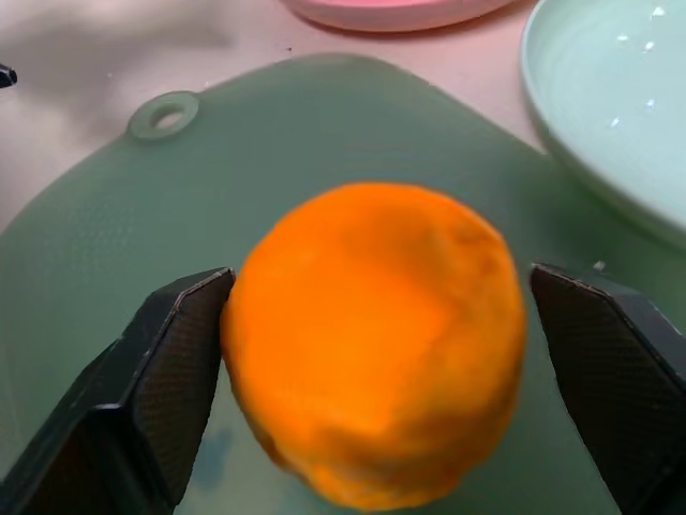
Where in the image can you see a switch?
no switch visible
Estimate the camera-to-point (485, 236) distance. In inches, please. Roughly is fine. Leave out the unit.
3
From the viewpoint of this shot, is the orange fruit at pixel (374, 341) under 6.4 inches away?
yep
